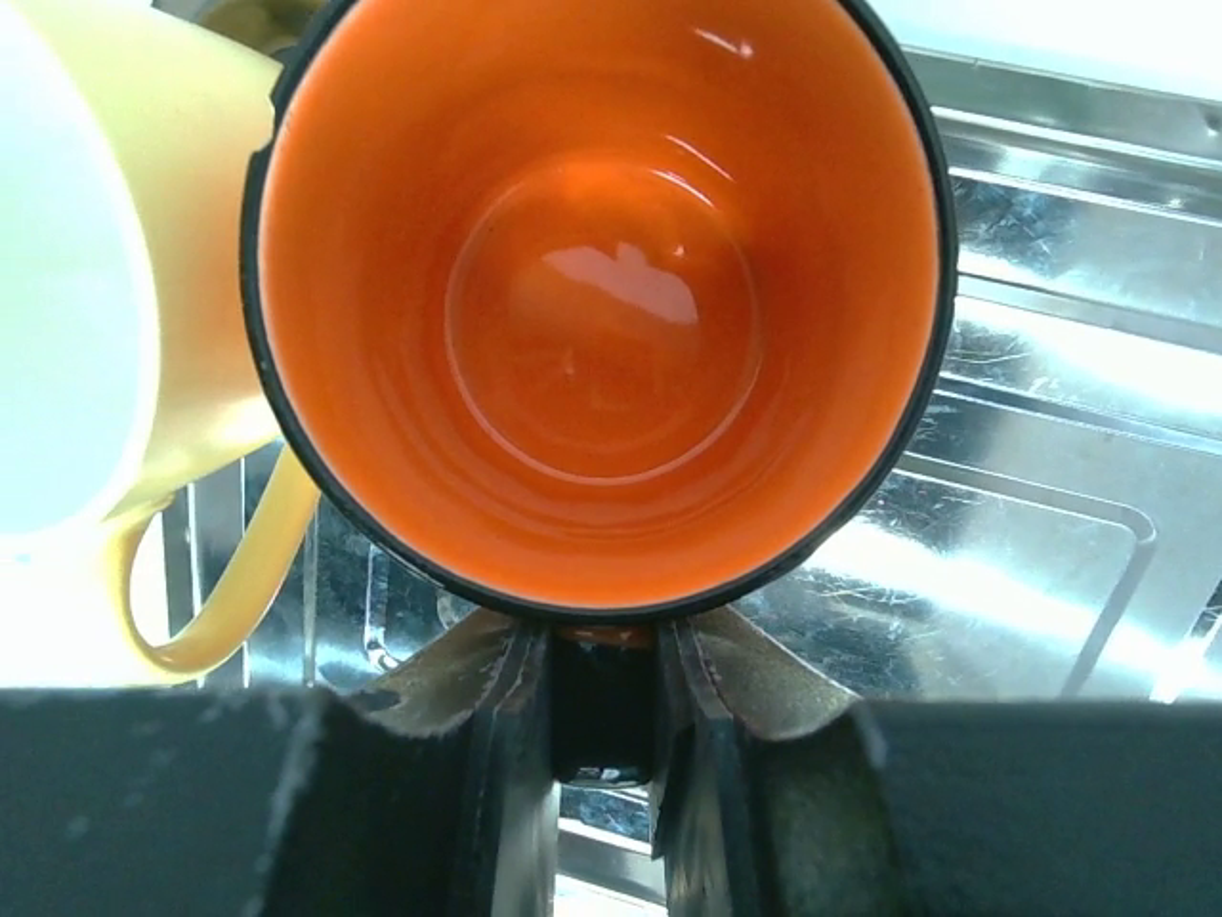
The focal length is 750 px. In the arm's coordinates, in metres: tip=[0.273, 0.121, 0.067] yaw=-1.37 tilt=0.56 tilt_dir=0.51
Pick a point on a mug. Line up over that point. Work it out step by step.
Mug: pixel (600, 268)
Going straight down, the gripper lands at: (644, 470)
Gap right in the image ~ -0.001 m
Gap up in the image ~ 0.056 m
Image right, in the arm's axes = (cos(yaw), sin(yaw)) = (cos(-1.37), sin(-1.37)) = (0.199, -0.980)
Image up, in the arm's axes = (-sin(yaw), cos(yaw)) = (0.980, 0.199)
Move = gap right * image right + gap up * image up = -0.001 * (0.199, -0.980) + 0.056 * (0.980, 0.199) = (0.055, 0.012) m
Goal = tip + move = (0.273, 0.121) + (0.055, 0.012) = (0.328, 0.133) m
Distance to move = sqrt(0.055**2 + 0.012**2) = 0.056 m
Already lined up (within 0.02 m)? 0.056 >= 0.02, so no
